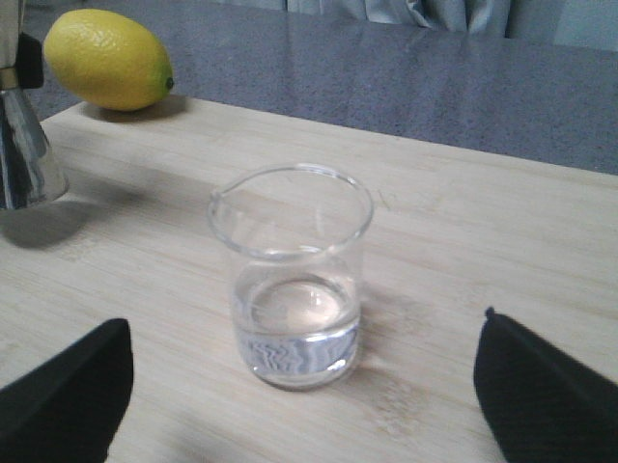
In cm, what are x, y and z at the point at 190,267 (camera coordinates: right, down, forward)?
(-5.2, 2.0, 20.4)

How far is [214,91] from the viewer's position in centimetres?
42.3

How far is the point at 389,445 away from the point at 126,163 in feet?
0.715

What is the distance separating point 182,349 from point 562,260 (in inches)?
6.33

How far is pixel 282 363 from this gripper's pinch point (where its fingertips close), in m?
0.045

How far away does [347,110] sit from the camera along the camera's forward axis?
38.6 centimetres

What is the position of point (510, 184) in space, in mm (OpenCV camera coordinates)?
(106, -20, 255)

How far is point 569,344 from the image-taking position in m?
0.168

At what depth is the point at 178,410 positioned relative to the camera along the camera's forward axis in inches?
5.86

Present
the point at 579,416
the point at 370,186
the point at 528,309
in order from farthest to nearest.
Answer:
the point at 370,186, the point at 528,309, the point at 579,416

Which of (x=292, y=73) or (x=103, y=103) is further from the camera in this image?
(x=292, y=73)

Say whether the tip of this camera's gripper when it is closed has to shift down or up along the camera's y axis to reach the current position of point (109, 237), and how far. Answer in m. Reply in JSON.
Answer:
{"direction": "up", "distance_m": 0.024}

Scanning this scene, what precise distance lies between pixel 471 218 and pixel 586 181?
0.077m

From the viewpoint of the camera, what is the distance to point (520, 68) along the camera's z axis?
45.6cm

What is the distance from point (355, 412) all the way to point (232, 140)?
0.669 ft

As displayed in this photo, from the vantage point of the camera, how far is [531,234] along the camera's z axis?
0.721 feet

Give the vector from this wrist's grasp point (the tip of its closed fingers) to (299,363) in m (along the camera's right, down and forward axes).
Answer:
(-0.005, 0.016, 0.041)

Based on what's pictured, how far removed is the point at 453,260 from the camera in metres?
0.205

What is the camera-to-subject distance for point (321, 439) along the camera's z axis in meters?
0.141

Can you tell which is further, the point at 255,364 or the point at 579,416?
the point at 255,364

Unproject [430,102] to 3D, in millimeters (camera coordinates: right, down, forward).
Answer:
(98, -99, 395)

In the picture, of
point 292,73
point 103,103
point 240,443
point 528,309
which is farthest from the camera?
point 292,73

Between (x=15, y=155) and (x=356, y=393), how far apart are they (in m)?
0.171

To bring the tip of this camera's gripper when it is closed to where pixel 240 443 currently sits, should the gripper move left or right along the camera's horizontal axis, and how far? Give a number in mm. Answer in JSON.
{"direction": "left", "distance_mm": 22}

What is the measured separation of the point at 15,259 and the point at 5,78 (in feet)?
0.253

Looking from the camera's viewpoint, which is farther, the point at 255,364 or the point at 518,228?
the point at 518,228

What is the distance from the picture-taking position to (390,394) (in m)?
0.153
